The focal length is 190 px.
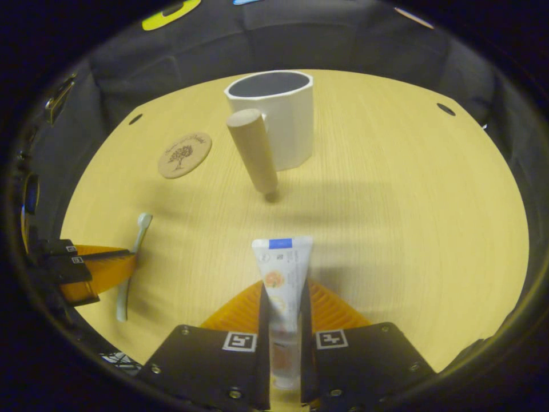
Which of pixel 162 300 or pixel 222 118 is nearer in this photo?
pixel 162 300

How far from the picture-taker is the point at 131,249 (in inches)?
6.63

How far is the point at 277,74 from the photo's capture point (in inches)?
5.16

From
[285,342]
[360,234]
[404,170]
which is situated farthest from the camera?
[404,170]

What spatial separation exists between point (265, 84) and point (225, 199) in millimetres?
137

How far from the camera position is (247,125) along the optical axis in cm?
8.8

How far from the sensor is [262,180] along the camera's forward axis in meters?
0.134

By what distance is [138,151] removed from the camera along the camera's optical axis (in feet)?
0.833

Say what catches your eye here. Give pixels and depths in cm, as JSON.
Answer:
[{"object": "wooden peg handle", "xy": [254, 152], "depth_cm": 10.7}, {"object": "toothbrush", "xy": [140, 238], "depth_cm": 17.3}, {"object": "white toothpaste tube", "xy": [282, 269], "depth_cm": 12.5}, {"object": "white cup", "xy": [277, 126], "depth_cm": 13.0}]

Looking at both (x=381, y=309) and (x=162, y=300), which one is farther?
(x=162, y=300)

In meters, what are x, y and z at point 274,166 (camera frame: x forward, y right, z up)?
(0.131, 0.000, 0.033)

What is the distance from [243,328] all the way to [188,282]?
0.311 feet

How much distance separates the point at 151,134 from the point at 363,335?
42.2cm

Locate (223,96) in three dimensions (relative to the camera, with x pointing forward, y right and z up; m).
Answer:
(0.287, -0.103, 0.241)

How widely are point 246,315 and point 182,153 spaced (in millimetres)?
228

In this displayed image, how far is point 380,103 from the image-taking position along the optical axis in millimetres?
226

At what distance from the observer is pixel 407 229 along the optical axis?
0.137 meters

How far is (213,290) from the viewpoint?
0.139 m
